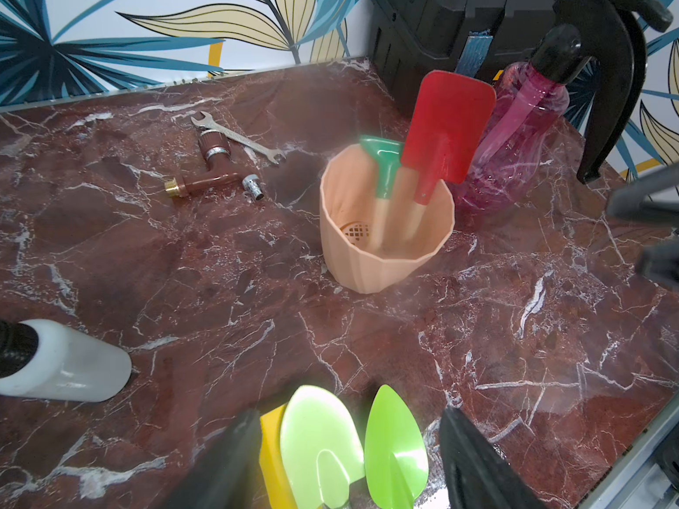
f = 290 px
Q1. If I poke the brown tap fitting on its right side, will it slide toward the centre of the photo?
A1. no

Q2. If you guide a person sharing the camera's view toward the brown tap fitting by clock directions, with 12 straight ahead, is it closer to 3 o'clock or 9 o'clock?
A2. 9 o'clock

